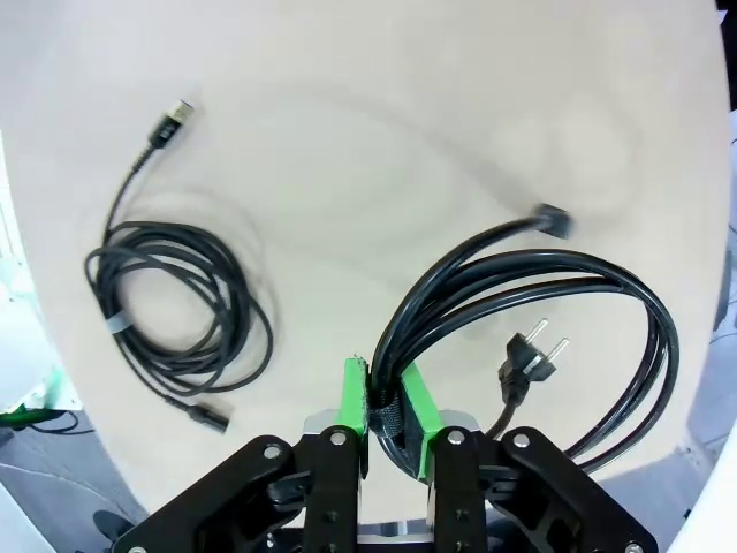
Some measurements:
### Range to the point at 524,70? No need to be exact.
Estimated at 0.22 m.

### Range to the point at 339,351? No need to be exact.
Estimated at 0.30 m.

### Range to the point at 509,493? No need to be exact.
Estimated at 0.10 m.

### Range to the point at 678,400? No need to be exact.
Estimated at 0.32 m.

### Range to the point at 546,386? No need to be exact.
Estimated at 0.31 m.

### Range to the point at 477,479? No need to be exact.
Estimated at 0.09 m.

